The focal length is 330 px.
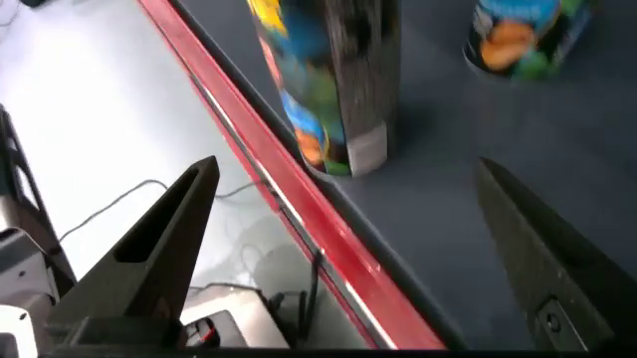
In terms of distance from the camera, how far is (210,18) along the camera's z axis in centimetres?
31.7

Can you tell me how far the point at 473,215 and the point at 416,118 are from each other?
7.5cm

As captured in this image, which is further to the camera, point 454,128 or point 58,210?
point 58,210

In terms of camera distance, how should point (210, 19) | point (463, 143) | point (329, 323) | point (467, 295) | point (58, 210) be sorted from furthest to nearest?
1. point (58, 210)
2. point (329, 323)
3. point (210, 19)
4. point (463, 143)
5. point (467, 295)

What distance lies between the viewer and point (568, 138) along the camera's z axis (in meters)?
0.194

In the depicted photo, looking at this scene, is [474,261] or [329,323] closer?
[474,261]

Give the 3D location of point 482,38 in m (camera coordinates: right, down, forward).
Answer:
(0.112, -0.095, 0.218)

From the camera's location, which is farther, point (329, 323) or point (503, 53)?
point (329, 323)

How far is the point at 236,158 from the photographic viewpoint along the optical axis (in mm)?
1324

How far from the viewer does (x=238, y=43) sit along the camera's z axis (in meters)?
0.293

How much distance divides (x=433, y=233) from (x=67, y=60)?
237.3 cm

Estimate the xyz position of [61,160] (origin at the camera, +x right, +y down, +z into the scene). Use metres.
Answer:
(-1.220, -0.090, 1.571)

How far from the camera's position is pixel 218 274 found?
117.1 centimetres

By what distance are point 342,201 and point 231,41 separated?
19.0cm

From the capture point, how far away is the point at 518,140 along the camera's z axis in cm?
19.9

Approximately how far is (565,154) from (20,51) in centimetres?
277.7

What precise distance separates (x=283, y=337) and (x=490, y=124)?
95.7cm

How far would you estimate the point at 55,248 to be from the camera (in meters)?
0.394

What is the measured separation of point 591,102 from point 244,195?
1.155 meters

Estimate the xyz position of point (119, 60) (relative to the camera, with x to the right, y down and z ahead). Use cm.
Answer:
(-106.1, -64.7, 177.5)

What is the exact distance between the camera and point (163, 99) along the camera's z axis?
5.135ft

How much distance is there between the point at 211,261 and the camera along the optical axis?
120.0 cm

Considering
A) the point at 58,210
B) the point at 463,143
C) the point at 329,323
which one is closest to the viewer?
the point at 463,143
